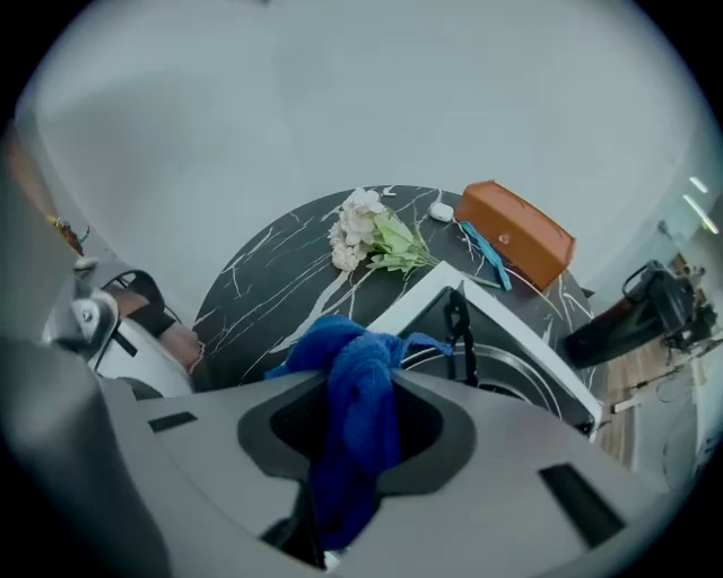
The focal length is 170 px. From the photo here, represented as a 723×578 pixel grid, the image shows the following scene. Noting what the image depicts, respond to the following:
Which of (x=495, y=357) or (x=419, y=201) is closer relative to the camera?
(x=495, y=357)

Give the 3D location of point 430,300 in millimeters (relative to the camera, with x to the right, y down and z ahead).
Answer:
(61, 13, 144)

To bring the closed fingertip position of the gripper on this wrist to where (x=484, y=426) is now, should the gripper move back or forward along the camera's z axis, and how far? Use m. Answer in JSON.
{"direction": "back", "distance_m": 0.067}

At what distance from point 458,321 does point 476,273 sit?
185mm

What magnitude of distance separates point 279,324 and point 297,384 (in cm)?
17.3

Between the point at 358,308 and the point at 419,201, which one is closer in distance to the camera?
the point at 358,308

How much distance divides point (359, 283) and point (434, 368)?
16.5cm

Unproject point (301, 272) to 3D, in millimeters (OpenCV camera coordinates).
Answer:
(-104, -23, 281)

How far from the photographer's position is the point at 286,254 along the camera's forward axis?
30.8 centimetres

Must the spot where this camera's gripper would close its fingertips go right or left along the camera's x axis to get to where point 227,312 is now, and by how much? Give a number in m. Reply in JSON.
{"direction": "left", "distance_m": 0.218}

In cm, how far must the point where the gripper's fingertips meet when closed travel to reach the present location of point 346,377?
2.5

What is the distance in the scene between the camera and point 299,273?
0.915ft

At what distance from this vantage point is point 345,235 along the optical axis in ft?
0.82

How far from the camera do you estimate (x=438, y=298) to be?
0.475ft

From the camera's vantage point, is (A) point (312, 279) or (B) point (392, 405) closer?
(B) point (392, 405)

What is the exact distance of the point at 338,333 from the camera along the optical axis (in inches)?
4.43

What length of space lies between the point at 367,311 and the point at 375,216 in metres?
0.13

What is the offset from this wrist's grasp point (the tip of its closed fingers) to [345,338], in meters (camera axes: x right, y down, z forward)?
(-0.004, -0.017, 0.006)

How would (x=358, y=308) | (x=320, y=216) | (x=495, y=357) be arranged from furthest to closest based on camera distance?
(x=320, y=216), (x=358, y=308), (x=495, y=357)

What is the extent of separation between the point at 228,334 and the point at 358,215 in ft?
0.87

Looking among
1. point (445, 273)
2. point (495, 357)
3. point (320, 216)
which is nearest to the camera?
point (495, 357)

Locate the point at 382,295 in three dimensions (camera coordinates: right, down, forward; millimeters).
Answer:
(30, 14, 246)

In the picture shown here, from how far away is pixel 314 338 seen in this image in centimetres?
11.1

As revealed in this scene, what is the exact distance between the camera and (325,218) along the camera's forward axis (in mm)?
370

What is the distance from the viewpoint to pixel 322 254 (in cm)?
30.2

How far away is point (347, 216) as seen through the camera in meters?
0.23

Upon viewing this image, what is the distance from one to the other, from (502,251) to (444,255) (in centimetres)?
13.1
